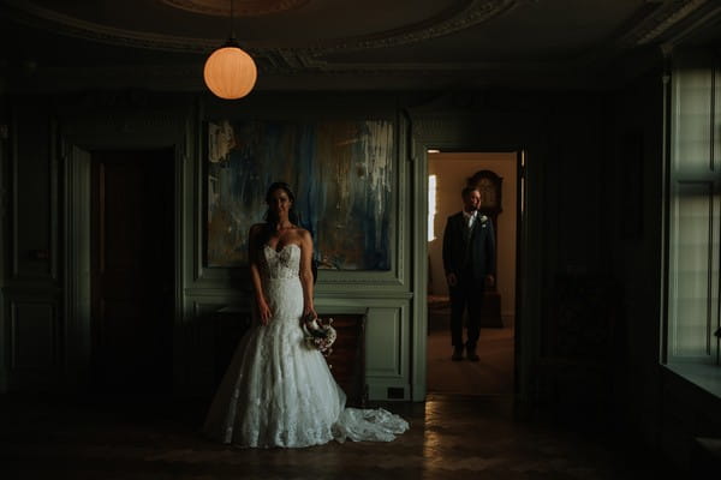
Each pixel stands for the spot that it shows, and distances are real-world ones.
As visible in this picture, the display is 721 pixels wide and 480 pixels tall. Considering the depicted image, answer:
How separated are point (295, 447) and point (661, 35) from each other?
3.51 meters

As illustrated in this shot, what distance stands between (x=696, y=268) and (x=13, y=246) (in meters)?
5.49

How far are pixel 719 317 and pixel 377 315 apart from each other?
263cm

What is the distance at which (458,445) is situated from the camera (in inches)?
189

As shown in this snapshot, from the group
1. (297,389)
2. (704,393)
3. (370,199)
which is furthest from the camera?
(370,199)

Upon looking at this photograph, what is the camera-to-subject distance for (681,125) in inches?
179

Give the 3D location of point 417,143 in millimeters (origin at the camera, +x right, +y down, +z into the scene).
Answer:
(483, -818, 6008)

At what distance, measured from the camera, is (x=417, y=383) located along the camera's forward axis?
6.07m

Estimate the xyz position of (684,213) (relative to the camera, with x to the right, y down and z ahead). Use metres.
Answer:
(2.09, -0.17, 4.57)

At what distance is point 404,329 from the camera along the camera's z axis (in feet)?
20.0

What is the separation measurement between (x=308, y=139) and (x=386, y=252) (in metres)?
1.17

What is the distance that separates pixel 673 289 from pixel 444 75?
8.24 ft

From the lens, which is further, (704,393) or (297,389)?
(297,389)

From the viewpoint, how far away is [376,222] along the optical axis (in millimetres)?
6035

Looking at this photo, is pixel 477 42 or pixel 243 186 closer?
pixel 477 42

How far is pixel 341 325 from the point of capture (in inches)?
214

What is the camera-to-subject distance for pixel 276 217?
5.08 metres

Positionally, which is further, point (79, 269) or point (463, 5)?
point (79, 269)

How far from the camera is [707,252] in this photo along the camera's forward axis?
15.1ft

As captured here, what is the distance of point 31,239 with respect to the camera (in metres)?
6.28

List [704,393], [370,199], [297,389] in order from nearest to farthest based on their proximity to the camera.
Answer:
[704,393]
[297,389]
[370,199]

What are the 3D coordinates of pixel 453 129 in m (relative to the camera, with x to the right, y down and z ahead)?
(0.78, -0.93, 5.97)

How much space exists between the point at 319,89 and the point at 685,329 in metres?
3.39
